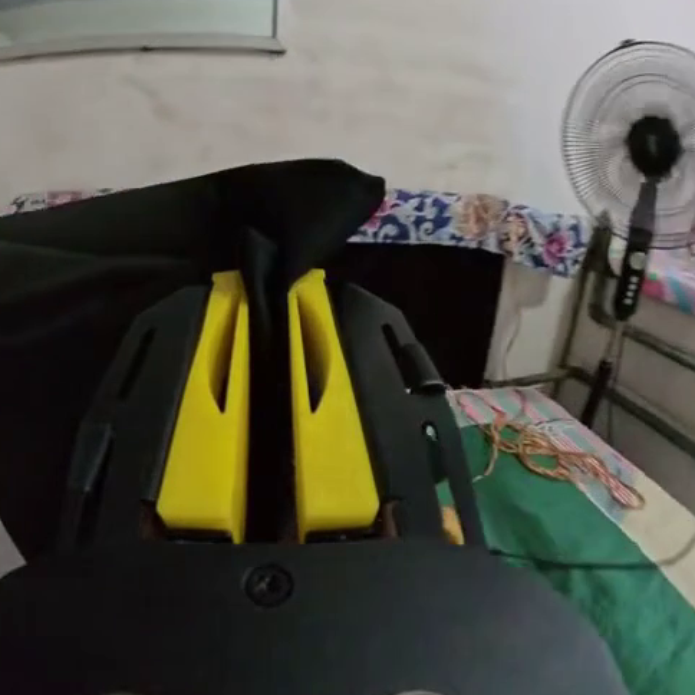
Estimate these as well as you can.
Estimate depth: the spot at <292, 17>. Use a full sentence. The picture puts the spot at <292, 17> at a depth of 0.973 metres.
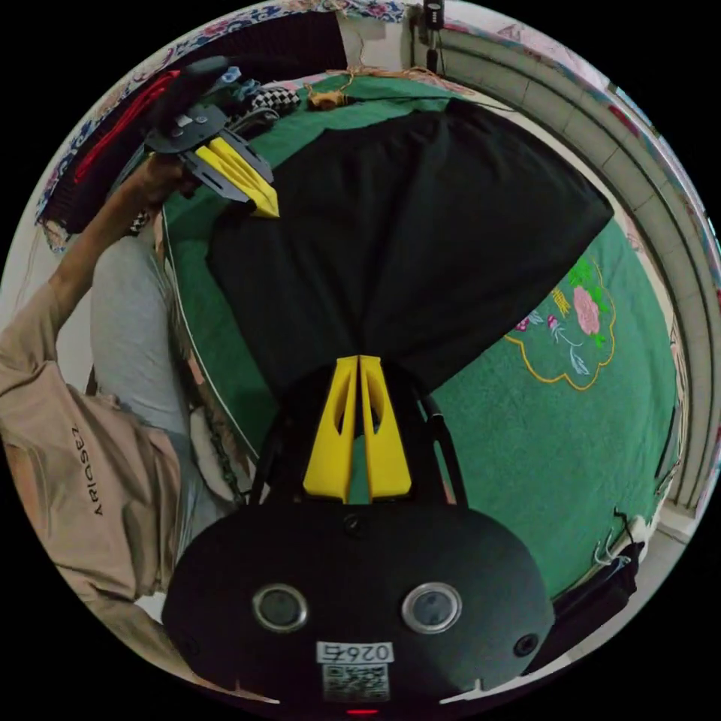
Estimate depth: the spot at <360, 303>. Use a full sentence. The picture puts the spot at <360, 303> at a depth of 0.223 metres.
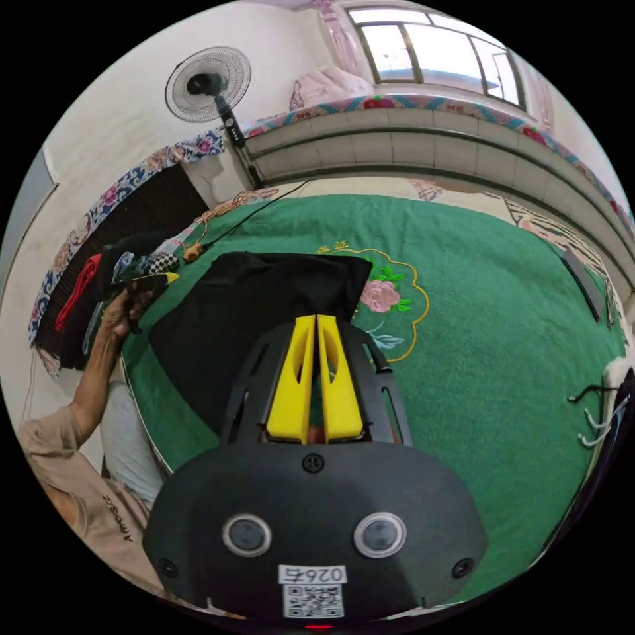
Estimate depth: the spot at <275, 226>. Use a full sentence. The picture puts the spot at <275, 226> at a depth of 0.580 metres.
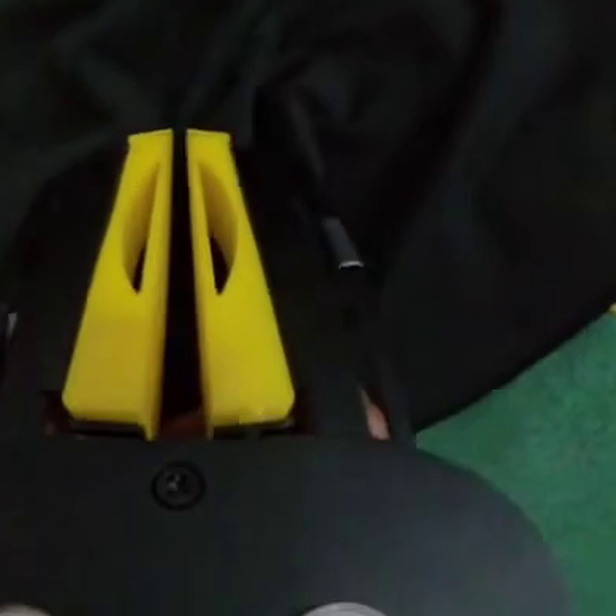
Estimate depth: the spot at <214, 450>. Use a full sentence. The picture puts the spot at <214, 450> at a depth of 0.058 metres.
